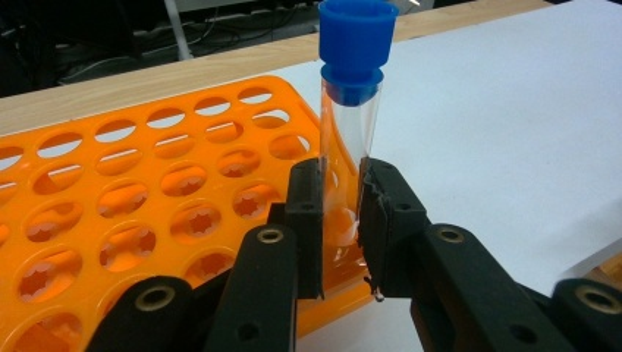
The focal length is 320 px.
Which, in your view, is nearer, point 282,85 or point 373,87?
point 373,87

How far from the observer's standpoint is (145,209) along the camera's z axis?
0.377 ft

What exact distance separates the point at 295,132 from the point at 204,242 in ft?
0.21

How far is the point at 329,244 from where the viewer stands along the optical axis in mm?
91

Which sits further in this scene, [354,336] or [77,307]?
[354,336]

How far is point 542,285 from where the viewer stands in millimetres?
145

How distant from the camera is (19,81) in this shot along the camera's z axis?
1063mm

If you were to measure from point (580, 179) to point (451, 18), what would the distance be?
0.990ft

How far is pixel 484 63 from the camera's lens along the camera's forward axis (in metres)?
0.29

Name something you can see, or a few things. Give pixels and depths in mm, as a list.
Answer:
- orange rack (147, 211): 114 mm

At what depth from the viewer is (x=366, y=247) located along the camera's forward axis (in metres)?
0.09

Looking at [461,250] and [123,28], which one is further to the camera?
[123,28]

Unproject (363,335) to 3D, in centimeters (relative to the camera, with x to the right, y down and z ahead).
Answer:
(2.2, 6.5, 13.0)

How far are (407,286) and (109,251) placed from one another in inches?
3.73

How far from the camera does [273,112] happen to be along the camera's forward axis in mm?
159

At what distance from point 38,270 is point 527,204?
222 mm

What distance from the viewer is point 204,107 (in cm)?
16.6

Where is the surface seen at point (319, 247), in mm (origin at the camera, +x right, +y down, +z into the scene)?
(2, 17, 78)
